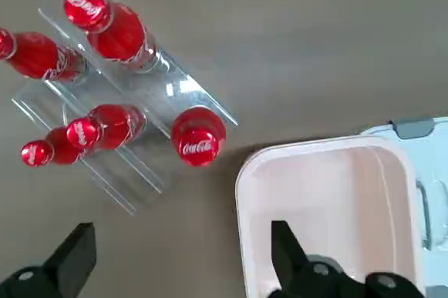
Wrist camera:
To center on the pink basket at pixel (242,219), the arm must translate right.
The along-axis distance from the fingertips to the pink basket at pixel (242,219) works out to 23.0 centimeters.
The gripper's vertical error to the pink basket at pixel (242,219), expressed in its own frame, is 10.6 centimeters down.
